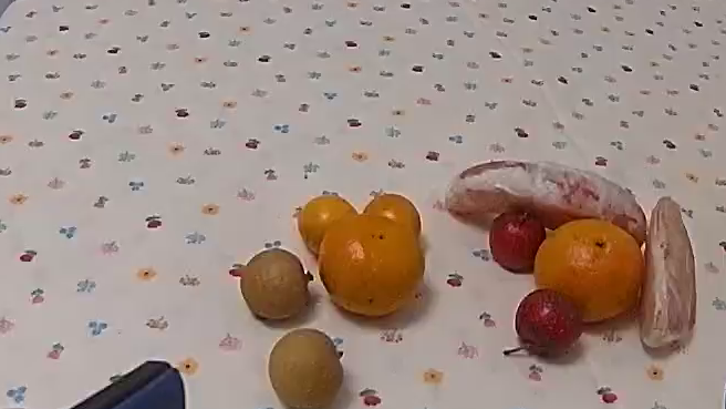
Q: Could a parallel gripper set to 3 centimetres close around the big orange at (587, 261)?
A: no
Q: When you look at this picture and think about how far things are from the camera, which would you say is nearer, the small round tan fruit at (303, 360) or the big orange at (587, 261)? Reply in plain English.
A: The small round tan fruit is closer.
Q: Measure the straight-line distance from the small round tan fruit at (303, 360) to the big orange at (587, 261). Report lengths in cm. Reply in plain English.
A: About 11.5 centimetres apart.
